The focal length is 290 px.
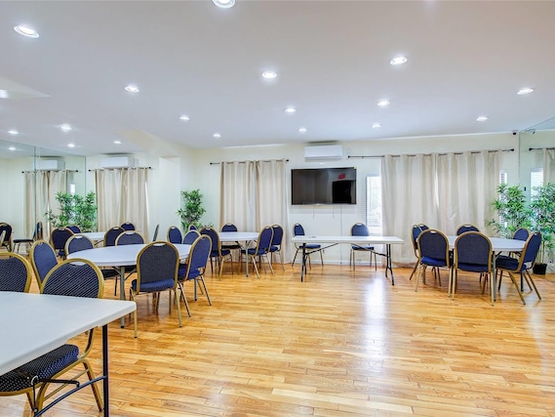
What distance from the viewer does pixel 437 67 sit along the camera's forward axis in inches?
108

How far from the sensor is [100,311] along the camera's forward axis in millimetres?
1444

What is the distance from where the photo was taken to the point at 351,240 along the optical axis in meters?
4.62

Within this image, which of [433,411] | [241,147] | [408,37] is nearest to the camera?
[433,411]

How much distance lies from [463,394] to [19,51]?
14.0 ft

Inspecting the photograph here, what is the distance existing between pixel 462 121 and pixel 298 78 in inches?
127

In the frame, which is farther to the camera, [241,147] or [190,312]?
[241,147]

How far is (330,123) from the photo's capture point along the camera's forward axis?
15.5ft

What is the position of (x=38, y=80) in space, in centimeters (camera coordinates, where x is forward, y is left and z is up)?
(307, 252, 135)

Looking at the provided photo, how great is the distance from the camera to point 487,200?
540 cm

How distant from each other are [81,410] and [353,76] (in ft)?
11.4

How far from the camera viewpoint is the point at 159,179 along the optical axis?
21.9ft

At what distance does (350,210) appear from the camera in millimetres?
6133

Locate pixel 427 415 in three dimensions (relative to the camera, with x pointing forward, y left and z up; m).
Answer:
(1.64, -0.87, -1.20)

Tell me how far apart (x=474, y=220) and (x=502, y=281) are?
135 cm

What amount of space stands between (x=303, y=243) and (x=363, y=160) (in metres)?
2.47

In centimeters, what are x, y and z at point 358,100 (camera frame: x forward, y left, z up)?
(362, -104, 138)

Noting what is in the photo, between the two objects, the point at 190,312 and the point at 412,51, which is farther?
the point at 190,312

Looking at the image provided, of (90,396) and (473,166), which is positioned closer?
(90,396)

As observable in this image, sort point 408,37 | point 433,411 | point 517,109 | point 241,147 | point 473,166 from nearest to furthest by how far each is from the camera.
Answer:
point 433,411 < point 408,37 < point 517,109 < point 473,166 < point 241,147

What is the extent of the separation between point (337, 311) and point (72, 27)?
3.57 m

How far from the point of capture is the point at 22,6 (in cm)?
191

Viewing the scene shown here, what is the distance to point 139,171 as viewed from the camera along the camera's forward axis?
7111 millimetres
